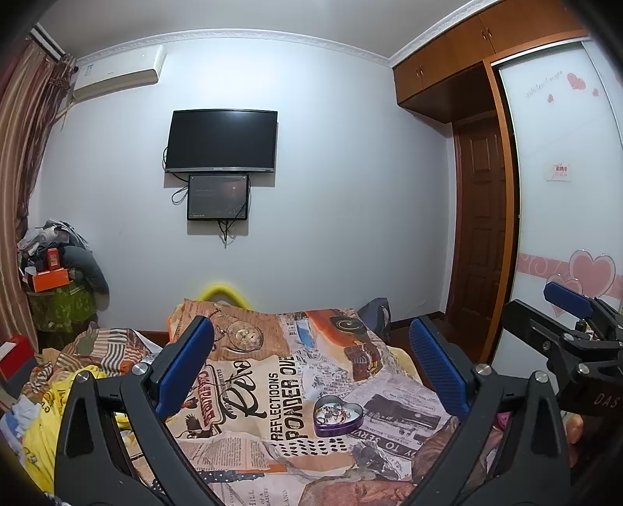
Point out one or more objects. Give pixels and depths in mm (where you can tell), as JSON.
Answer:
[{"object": "purple heart-shaped tin", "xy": [338, 415], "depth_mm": 392}, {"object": "wooden door", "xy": [483, 234], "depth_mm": 1695}, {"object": "TV", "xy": [222, 140], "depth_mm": 1349}, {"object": "cluttered stand", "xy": [58, 280]}, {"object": "printed bedspread", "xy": [273, 389], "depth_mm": 484}]

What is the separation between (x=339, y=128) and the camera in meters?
1.647

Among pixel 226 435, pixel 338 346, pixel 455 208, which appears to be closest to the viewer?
pixel 226 435

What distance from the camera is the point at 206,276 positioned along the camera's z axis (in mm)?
1495

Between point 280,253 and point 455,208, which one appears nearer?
point 280,253

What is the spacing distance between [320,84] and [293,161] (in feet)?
2.346

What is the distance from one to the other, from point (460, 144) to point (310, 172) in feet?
5.099

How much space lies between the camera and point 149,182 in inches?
50.85

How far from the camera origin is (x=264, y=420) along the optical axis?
38.5 centimetres

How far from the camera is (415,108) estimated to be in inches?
69.33

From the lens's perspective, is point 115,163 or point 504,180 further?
point 504,180

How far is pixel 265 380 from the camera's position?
0.508 meters

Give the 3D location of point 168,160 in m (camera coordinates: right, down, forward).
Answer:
(-0.918, -0.580, 1.256)

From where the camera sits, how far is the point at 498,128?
137.7cm

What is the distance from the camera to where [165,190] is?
1.339 meters

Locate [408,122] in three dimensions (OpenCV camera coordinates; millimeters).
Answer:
(877, -1169, 1831)

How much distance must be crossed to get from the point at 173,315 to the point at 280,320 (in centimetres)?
45.5

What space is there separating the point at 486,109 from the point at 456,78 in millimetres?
584
